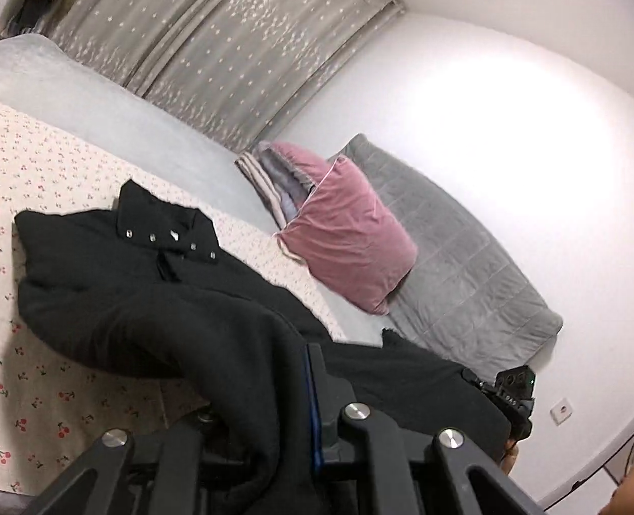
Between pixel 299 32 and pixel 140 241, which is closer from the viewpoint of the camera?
pixel 140 241

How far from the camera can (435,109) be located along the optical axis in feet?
5.866

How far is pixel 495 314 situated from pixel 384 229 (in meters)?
0.623

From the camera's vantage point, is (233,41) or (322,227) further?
(233,41)

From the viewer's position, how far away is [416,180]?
5.388ft

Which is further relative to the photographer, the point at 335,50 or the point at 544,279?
the point at 335,50

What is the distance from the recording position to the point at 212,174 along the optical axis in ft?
3.940

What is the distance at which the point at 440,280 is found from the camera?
1.371 metres

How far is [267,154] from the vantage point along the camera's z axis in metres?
1.620

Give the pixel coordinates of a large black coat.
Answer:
[142, 306]

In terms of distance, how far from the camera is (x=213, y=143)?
1629 mm

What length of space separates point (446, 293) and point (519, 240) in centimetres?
46.4

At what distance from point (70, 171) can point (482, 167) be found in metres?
1.773

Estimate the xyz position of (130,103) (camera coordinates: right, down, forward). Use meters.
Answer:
(-0.808, -0.718, 1.076)

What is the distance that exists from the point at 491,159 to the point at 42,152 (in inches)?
73.82

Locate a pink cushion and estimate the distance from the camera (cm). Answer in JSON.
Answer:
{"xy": [345, 240], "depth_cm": 112.6}

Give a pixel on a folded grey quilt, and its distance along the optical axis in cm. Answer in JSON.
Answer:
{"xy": [456, 260], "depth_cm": 135.3}

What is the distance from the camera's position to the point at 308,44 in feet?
7.302

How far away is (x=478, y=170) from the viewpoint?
4.909 feet

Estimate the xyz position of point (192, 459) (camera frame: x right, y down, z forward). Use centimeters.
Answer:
(-2.9, 4.9, 5.9)
